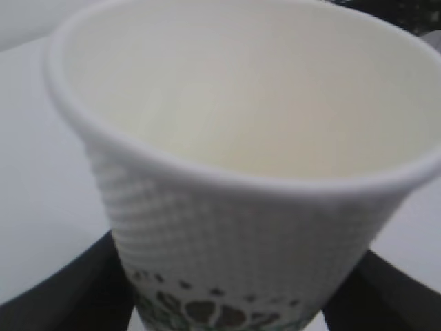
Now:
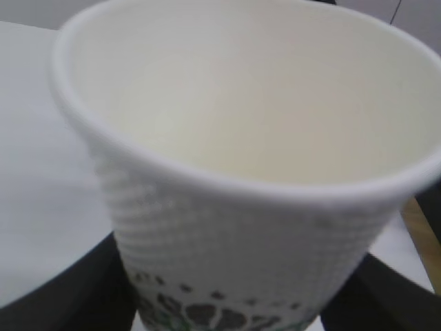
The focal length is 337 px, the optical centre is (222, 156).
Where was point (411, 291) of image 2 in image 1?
on the gripper
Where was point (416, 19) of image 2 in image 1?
out of view
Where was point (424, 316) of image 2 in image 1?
on the gripper
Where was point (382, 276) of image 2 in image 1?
on the gripper
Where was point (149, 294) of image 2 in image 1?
on the gripper
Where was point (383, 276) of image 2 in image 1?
on the gripper
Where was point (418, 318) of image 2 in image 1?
on the gripper
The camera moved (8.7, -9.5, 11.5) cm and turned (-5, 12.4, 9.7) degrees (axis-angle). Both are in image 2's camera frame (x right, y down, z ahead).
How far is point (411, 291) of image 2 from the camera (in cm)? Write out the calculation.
In image 1: it moves with the camera, so can't triangulate
Depth ≈ 7.1 cm
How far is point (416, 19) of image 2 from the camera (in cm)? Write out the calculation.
In image 1: out of view, so can't triangulate
Depth ≈ 48.3 cm
